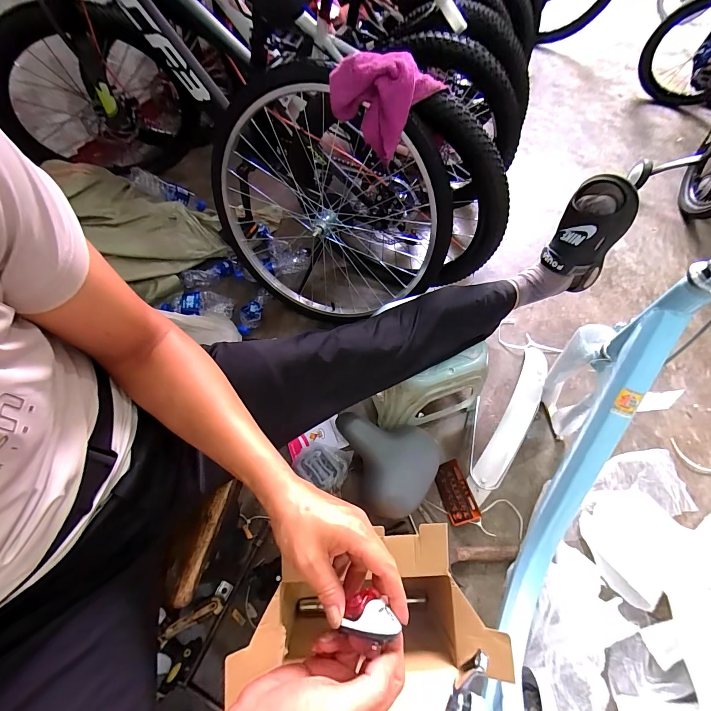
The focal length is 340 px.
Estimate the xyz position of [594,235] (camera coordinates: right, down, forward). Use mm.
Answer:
(442, -223, 621)

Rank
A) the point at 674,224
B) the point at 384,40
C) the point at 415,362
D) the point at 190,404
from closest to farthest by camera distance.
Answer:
the point at 190,404
the point at 415,362
the point at 384,40
the point at 674,224

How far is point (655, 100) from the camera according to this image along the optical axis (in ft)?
5.578

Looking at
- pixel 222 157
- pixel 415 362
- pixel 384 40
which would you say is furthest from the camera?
pixel 384 40

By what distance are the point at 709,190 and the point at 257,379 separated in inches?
70.12

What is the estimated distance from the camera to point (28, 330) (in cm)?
25.3

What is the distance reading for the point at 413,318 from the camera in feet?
2.038

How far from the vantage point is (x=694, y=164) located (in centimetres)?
125.9

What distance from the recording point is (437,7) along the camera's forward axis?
2.951 ft

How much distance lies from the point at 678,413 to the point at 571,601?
24.20 inches

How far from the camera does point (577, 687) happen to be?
0.529 meters

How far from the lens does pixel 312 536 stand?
30.7 cm

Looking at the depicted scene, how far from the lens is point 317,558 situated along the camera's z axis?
0.994 feet

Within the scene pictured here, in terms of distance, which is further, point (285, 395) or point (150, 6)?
point (150, 6)

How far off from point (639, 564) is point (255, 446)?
845mm

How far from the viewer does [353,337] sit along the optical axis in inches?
22.35

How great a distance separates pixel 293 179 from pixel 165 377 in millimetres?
625

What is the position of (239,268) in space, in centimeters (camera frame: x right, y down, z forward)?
(-35.1, -26.6, 102.0)

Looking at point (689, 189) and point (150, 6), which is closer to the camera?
point (150, 6)

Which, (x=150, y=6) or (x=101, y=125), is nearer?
(x=150, y=6)

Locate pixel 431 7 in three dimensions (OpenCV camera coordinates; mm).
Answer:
(208, -951, 916)

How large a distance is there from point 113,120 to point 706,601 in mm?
1835

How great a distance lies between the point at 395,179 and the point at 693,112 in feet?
6.645
